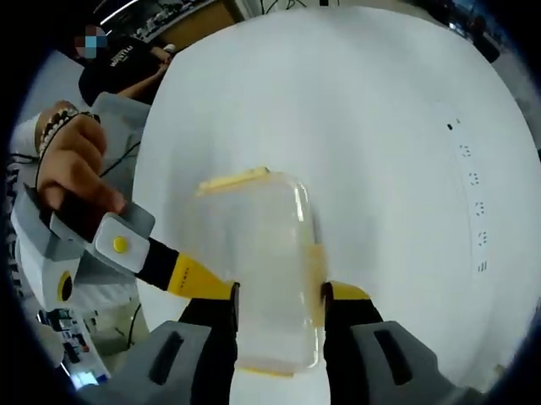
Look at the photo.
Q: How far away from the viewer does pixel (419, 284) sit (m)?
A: 0.141 metres.
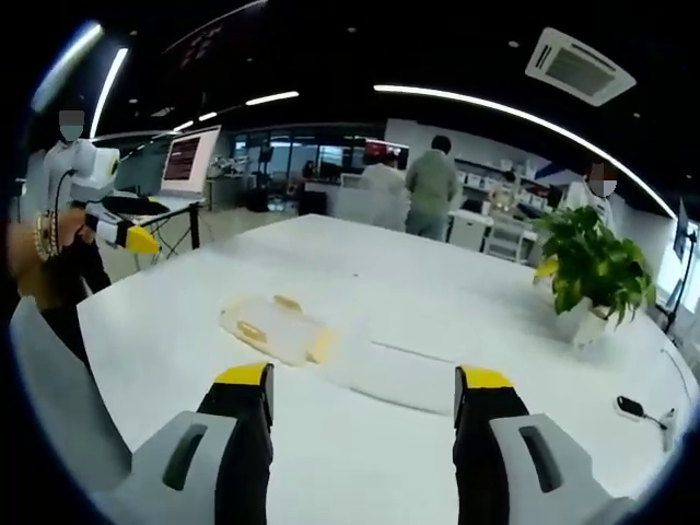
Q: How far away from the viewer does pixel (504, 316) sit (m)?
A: 0.479 metres.
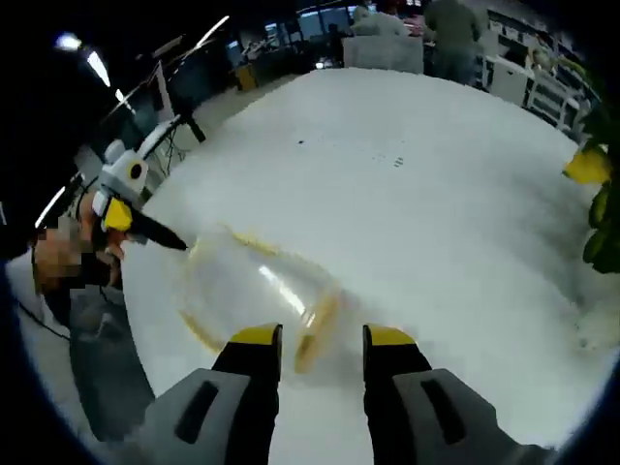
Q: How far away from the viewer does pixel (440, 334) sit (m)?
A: 0.162 metres.
